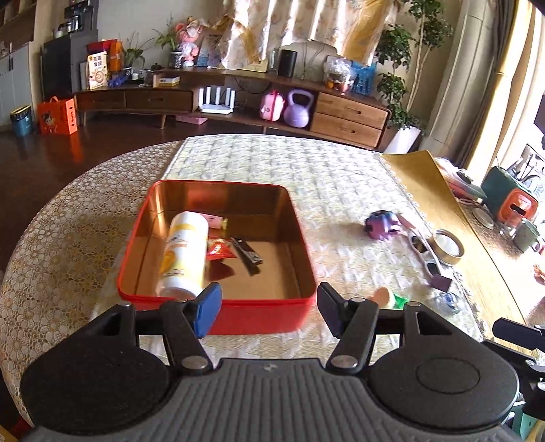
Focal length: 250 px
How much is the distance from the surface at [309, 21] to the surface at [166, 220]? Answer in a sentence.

The actual distance between the surface at [309, 21] and the surface at [166, 220] is close to 1745 mm.

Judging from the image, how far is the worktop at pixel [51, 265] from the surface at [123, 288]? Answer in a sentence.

The worktop at pixel [51, 265] and the surface at [123, 288] are 172 mm apart.

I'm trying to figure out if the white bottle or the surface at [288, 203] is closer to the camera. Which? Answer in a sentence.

Comparing the white bottle with the surface at [288, 203], the nearer to the camera is the white bottle.

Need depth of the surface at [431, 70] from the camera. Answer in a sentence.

The z-distance from the camera to the surface at [431, 70] is 1337 mm.

